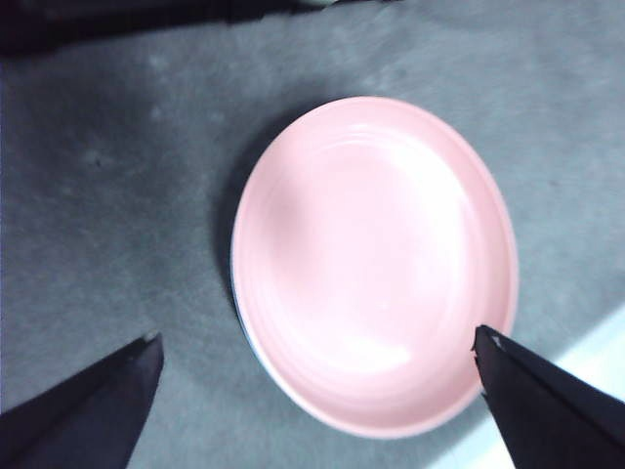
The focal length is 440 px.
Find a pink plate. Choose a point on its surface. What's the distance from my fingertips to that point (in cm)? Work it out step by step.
Where the fingertips would meet: pixel (323, 341), depth: about 12.3 cm
Pink plate: pixel (375, 263), depth: about 28.9 cm
Ahead = object depth - fingertip depth = 28.9 - 12.3 = 16.6 cm
Right of the fingertips: about 3.5 cm
Down from the fingertips: about -1.1 cm
Total distance = sqrt(ahead^2 + right^2 + down^2) = sqrt(16.6^2 + 3.5^2 + (-1.1)^2) = 17.0 cm
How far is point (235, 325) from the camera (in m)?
0.258
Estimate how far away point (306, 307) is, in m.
0.266
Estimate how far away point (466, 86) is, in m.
0.356
